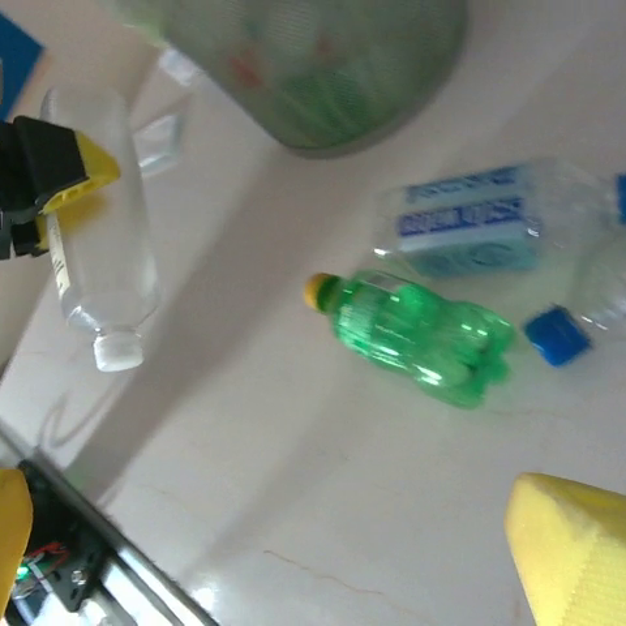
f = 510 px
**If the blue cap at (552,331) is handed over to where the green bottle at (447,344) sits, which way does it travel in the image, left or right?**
left

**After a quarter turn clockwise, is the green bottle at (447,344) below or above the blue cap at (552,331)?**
above

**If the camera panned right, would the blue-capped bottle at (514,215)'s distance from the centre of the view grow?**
no

